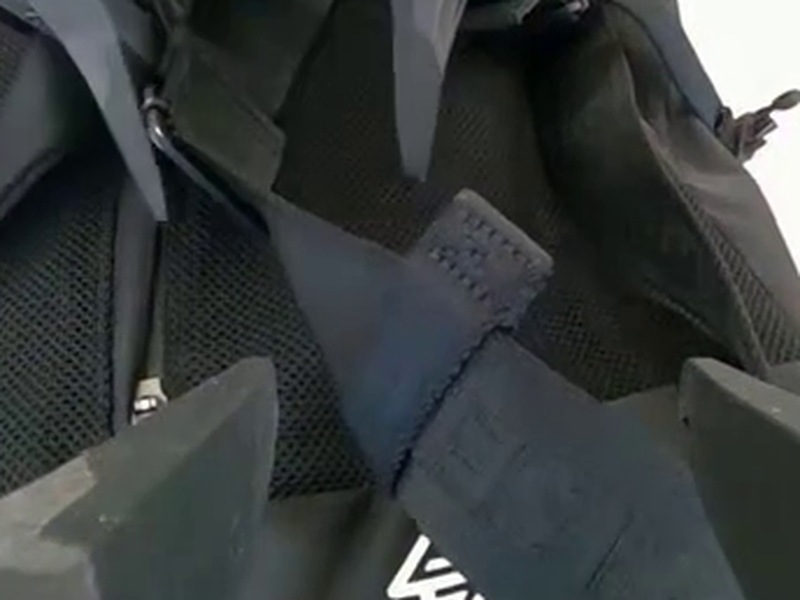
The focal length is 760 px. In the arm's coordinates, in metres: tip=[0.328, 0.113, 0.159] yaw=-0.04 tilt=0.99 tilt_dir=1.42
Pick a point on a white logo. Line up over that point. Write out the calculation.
White logo: at (440, 591)
Where the gripper would land: (396, 559)
Gap right in the picture ≈ 0.010 m
Gap up in the picture ≈ -0.007 m
Picture right, in the arm's axes = (cos(yaw), sin(yaw)) = (cos(-0.04), sin(-0.04)) = (0.999, -0.040)
Picture up, in the arm's axes = (-sin(yaw), cos(yaw)) = (0.040, 0.999)
Move = gap right * picture right + gap up * picture up = 0.010 * (0.999, -0.040) + (-0.007) * (0.040, 0.999) = (0.010, -0.007) m
New position = tip + move = (0.328, 0.113) + (0.010, -0.007) = (0.338, 0.106) m
Length of the move = sqrt(0.010^2 + (-0.007)^2) = 0.012 m
Lined up before moving (within 0.02 m)? 0.012 < 0.02, so yes
